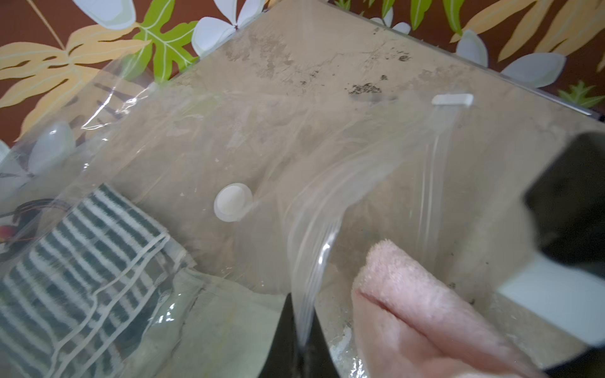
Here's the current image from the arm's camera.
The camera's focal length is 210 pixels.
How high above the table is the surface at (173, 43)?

3.0 cm

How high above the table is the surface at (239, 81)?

0.0 cm

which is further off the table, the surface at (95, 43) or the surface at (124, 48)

the surface at (95, 43)

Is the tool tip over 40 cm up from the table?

no

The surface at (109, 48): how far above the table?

7.7 cm

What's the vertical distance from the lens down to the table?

27.9 cm

